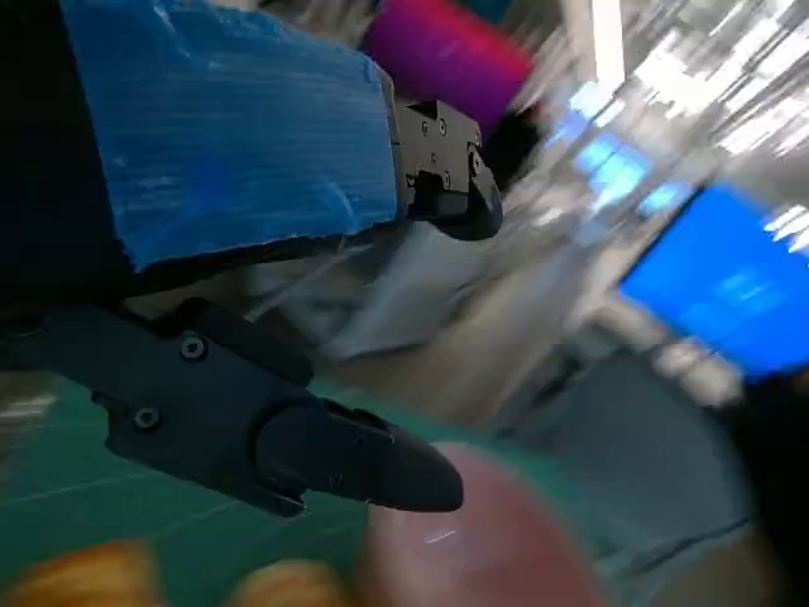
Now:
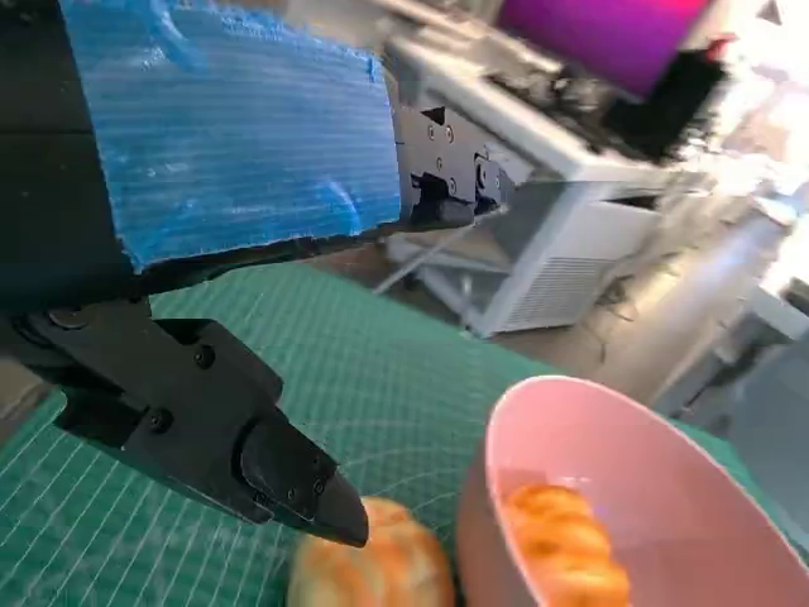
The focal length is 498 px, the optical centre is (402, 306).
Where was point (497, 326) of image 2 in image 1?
[353, 349]
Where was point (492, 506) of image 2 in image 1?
[403, 565]
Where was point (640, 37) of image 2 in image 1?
[473, 97]
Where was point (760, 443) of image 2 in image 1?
[574, 446]
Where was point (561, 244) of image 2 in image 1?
[413, 275]
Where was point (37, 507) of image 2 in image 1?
out of view
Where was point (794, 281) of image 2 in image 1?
[593, 312]
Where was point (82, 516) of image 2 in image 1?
out of view
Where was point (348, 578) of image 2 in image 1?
out of view
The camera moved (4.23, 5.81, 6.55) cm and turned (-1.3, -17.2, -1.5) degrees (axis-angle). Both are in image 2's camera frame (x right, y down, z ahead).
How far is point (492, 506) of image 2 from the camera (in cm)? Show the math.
Same point in image 1: (403, 565)
Lens distortion: small
Corrected for the turn = (403, 565) rotated by (1.3, 17.2, 1.5) degrees = (549, 564)
Shift in y = 564 − 506 = 58 px
Pixels from centre = 564 − 306 = 258 px
Depth = (focal length × move down − pixels from centre × move ahead) ÷ shift = (498 × 5.81 − 258 × 6.55) ÷ 58 = (2893.38 − 1689.9) ÷ 58 = 1203.48 ÷ 58 = 20.7 cm
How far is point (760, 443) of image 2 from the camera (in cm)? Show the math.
Same point in image 1: (574, 446)
Lens distortion: small
Corrected for the turn = (574, 446) rotated by (1.3, 17.2, 1.5) degrees = (761, 464)
Shift in y = 464 − 443 = 21 px
Pixels from centre = 464 − 306 = 158 px
Depth = (focal length × move down − pixels from centre × move ahead) ÷ shift = (498 × 5.81 − 158 × 6.55) ÷ 21 = (2893.38 − 1034.9) ÷ 21 = 1858.48 ÷ 21 = 88.5 cm
